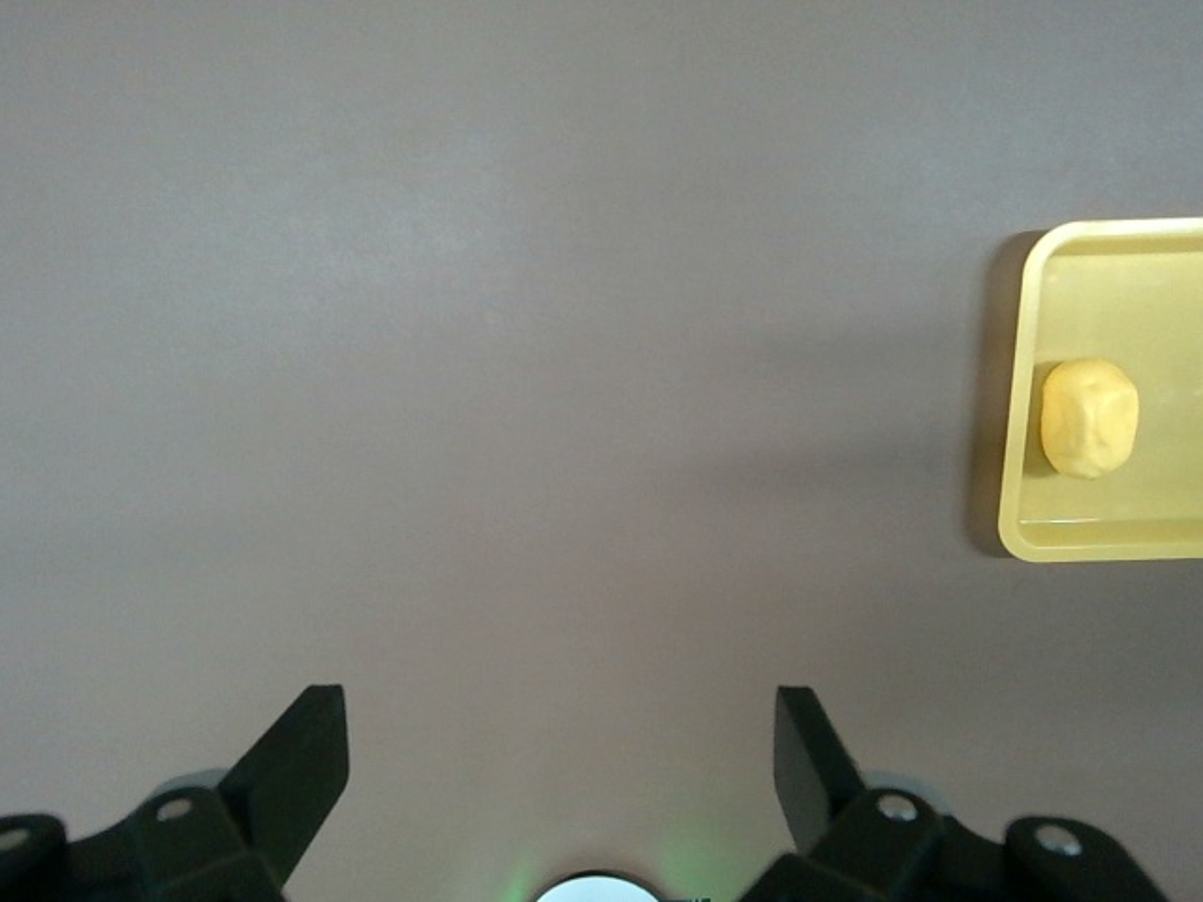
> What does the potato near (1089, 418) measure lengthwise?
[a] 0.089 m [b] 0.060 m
[a]
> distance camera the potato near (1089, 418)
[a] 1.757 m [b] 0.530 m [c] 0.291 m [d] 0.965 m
[b]
